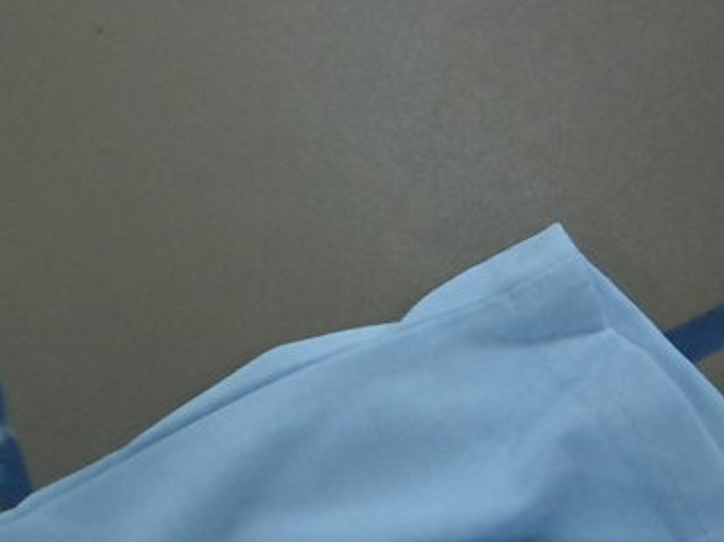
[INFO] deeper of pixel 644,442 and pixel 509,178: pixel 509,178
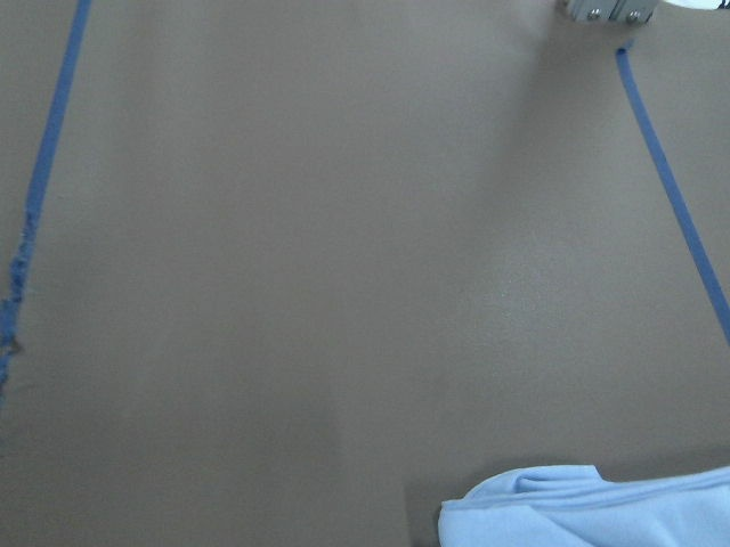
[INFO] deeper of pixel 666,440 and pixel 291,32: pixel 291,32
